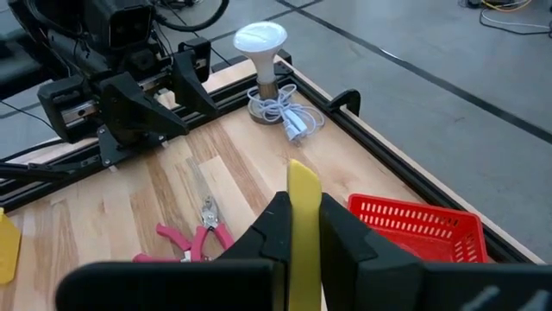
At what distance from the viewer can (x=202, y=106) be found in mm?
295

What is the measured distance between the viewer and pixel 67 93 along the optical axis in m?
0.24

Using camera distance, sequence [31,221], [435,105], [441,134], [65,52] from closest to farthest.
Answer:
[65,52], [31,221], [441,134], [435,105]

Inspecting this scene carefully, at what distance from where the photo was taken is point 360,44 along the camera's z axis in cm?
244.9

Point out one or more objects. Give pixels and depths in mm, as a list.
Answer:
- strip (303, 225): 95 mm

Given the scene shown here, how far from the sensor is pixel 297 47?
2544 mm

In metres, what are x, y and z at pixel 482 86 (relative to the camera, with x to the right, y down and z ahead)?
(1.401, -0.469, 1.879)

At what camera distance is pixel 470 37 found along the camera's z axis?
7.580 feet

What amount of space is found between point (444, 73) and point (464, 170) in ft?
3.02

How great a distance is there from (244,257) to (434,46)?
275.0cm

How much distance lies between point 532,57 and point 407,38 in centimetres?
88.0

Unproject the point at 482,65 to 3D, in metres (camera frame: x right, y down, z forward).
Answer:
(1.521, -0.668, 2.040)

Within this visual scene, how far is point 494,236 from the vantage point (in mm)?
351

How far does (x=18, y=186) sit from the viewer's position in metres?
0.53

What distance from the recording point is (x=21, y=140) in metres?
2.05

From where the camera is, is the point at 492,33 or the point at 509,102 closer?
the point at 509,102

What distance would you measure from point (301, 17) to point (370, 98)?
153.4cm
